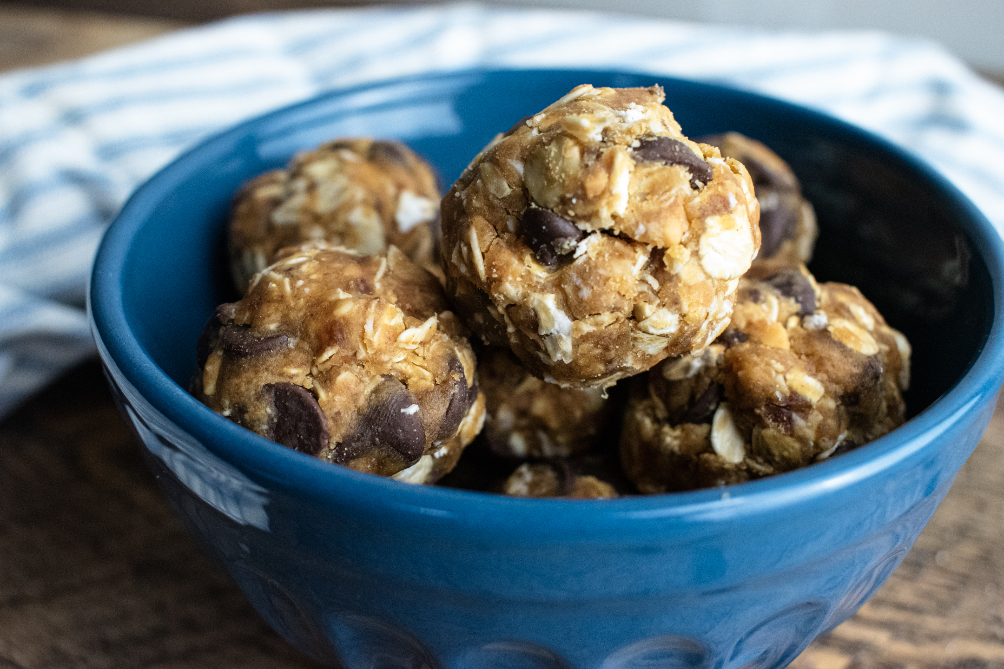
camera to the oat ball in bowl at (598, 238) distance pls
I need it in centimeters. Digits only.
15.7
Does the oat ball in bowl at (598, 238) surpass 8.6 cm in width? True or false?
False
